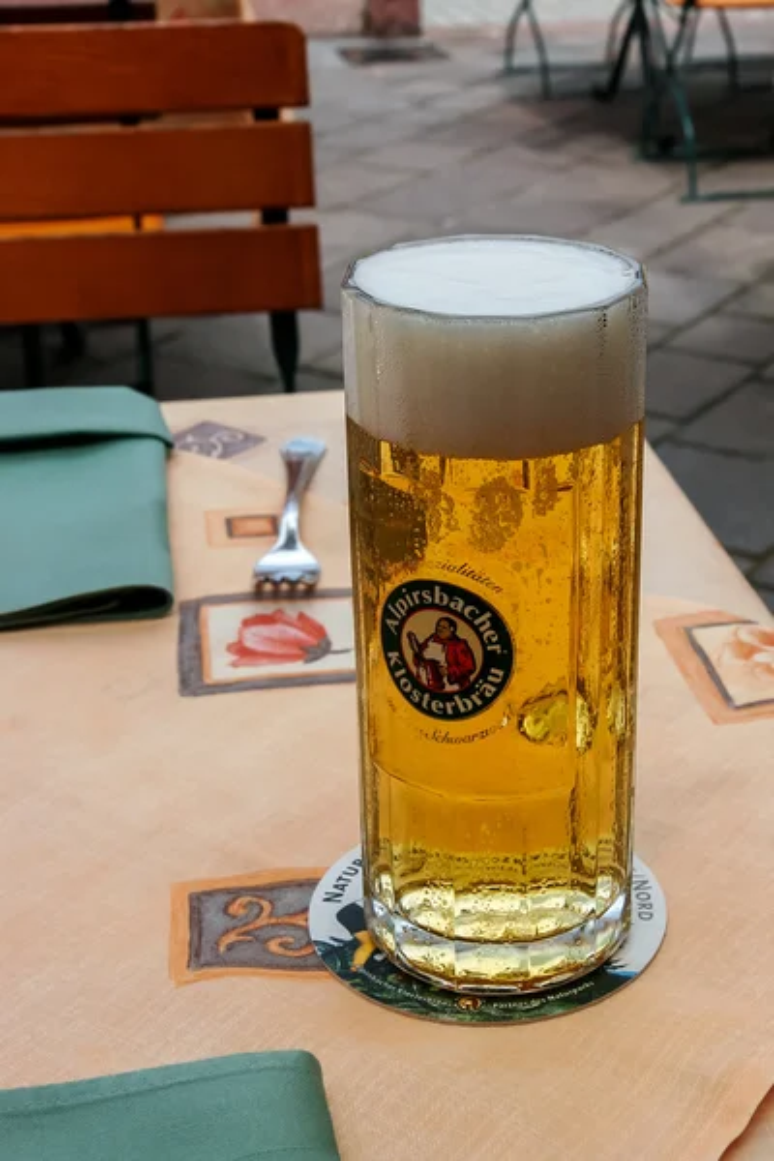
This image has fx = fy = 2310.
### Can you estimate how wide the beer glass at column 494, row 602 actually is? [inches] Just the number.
3.1

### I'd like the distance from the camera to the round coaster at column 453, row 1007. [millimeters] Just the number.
660

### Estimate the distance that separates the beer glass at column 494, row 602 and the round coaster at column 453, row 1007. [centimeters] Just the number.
12.0

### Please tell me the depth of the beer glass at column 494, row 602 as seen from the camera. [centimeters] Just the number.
63.0

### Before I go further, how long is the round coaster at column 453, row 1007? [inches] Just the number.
3.9

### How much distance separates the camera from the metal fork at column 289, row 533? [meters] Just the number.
0.937

